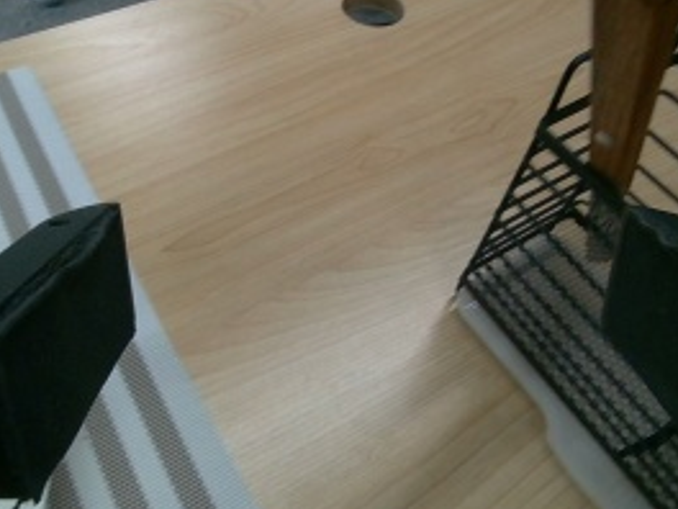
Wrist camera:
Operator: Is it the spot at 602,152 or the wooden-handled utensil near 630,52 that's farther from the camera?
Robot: spot at 602,152
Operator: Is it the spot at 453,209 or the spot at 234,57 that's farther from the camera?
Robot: spot at 234,57
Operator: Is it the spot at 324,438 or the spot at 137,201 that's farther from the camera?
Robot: spot at 137,201
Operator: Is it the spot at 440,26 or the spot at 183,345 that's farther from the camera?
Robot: spot at 440,26
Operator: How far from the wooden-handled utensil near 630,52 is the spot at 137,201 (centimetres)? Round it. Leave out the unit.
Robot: 26
